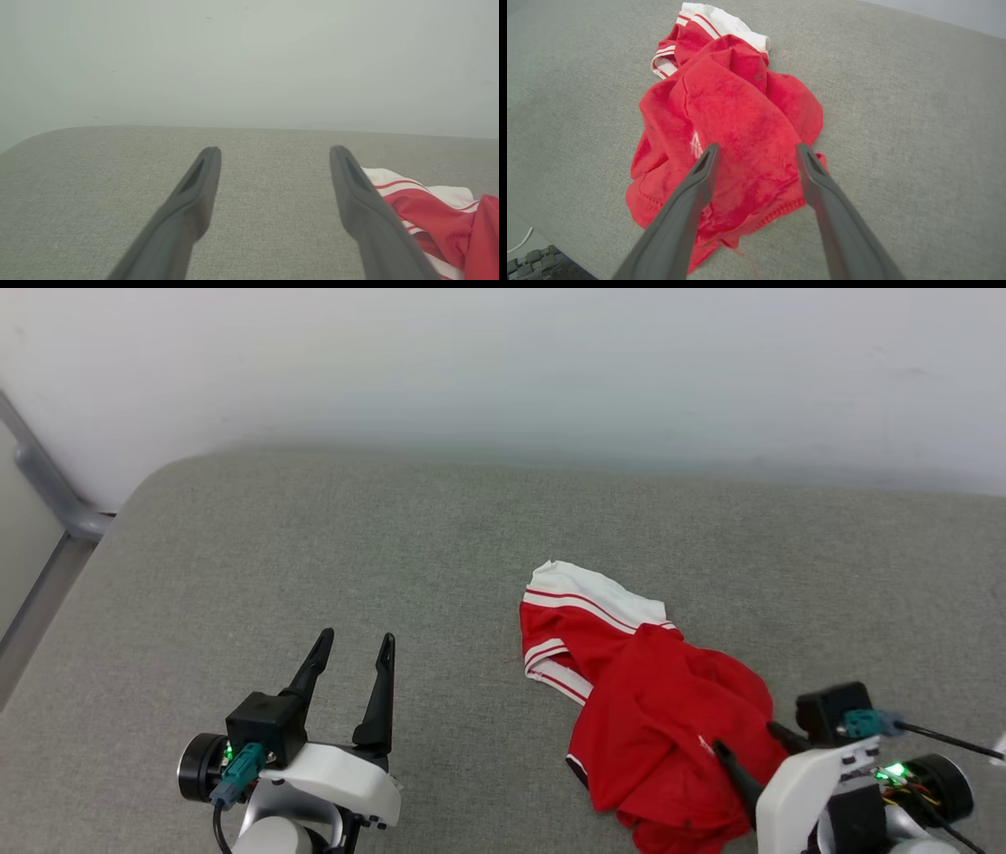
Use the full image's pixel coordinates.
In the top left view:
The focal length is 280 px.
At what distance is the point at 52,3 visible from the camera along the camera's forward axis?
21.98 inches

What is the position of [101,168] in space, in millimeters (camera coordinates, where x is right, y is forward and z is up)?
(-188, 378, -36)

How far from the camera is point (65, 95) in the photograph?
651 millimetres

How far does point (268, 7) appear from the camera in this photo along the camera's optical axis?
538mm

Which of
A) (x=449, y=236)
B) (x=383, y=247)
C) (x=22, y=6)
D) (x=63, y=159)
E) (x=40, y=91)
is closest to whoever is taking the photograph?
(x=383, y=247)

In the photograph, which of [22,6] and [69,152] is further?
[22,6]

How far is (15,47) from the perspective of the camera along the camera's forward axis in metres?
0.60

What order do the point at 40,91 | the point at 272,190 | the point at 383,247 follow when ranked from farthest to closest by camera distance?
1. the point at 40,91
2. the point at 272,190
3. the point at 383,247

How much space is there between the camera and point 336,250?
0.25 m

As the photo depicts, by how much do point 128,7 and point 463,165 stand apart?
653 mm

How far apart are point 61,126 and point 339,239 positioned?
2.255 ft

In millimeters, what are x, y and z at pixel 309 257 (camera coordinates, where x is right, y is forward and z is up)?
(54, 249, -107)

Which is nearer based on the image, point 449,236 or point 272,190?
point 449,236

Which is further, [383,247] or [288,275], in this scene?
[288,275]

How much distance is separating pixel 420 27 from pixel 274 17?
0.31 m

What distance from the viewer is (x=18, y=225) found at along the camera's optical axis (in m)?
0.30

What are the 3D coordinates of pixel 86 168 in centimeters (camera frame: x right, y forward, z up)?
(-20.7, 37.7, -3.7)

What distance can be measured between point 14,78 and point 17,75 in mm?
11

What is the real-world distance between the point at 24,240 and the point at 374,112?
639mm

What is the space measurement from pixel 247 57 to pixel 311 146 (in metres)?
0.26

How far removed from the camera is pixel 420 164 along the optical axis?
0.38 meters

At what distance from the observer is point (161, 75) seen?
0.62 metres

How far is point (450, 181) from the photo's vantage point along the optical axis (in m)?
0.34
